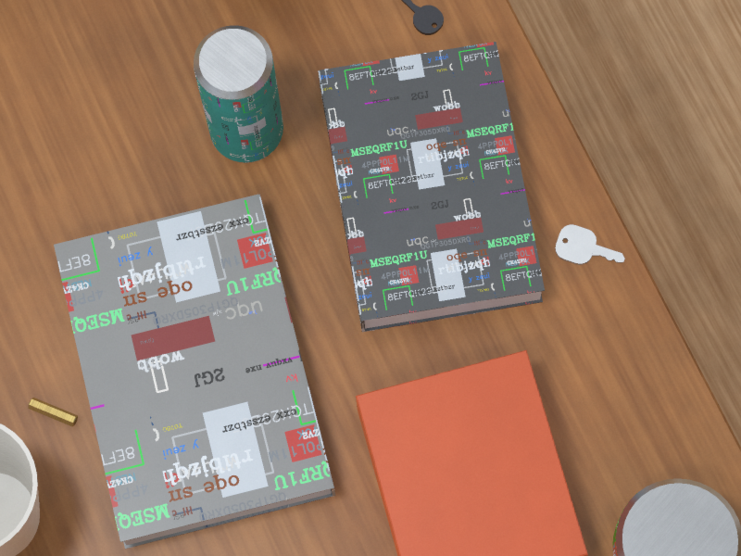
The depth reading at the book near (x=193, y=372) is 1.62 metres.
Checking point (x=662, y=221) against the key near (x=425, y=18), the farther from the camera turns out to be point (x=662, y=221).
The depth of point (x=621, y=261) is 1.66 metres.
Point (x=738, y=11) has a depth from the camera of 2.39 metres.
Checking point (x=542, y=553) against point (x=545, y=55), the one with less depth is point (x=542, y=553).
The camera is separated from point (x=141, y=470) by 1.60 metres.
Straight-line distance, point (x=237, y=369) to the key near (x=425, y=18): 0.30 metres.
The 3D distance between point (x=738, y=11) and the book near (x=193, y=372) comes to 0.98 metres.
